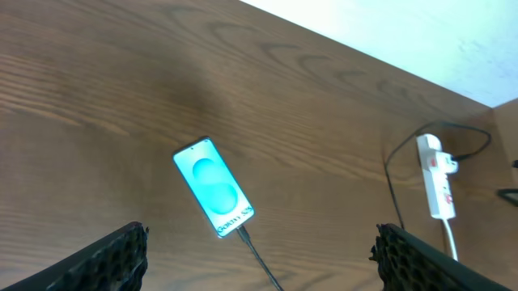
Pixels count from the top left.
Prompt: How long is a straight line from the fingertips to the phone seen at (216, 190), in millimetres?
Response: approx. 321 millimetres

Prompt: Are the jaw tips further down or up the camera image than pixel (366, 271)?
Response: up

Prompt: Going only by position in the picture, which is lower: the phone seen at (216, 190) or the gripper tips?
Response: the gripper tips

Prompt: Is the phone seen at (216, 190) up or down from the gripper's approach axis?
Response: down

